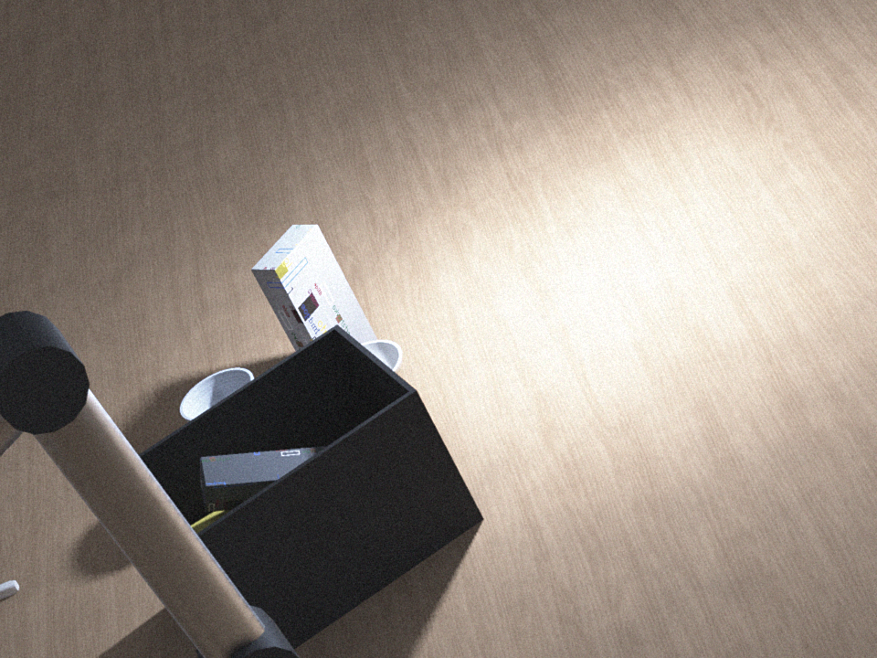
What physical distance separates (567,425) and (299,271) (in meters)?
0.388

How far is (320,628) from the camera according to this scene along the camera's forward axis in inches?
92.80

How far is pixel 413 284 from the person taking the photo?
9.333ft

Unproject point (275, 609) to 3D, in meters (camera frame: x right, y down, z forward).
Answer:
(-0.159, 0.274, 2.327)

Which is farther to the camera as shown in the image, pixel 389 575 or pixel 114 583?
pixel 114 583

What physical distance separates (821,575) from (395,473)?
44.7 centimetres

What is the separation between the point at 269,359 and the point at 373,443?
550mm

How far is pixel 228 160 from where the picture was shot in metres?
3.346

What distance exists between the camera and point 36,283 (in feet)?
10.752

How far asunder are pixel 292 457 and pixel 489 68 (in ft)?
3.218

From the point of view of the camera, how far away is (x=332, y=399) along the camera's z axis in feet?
8.217

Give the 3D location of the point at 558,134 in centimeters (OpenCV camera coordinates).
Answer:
(15.1, -24.5, 300.2)

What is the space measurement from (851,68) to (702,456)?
700 mm

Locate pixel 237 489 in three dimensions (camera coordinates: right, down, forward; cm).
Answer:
(-20.2, 16.1, 238.8)

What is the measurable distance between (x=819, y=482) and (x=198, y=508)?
658 mm

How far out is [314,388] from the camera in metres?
2.491

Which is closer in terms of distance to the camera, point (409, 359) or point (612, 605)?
point (612, 605)

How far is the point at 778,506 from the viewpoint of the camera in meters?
2.222

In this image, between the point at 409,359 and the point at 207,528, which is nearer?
the point at 207,528

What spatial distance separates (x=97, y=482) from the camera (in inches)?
75.88

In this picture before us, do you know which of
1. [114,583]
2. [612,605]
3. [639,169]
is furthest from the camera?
[639,169]

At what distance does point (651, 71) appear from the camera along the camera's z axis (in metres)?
3.036

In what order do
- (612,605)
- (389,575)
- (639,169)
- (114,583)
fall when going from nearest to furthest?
1. (612,605)
2. (389,575)
3. (114,583)
4. (639,169)
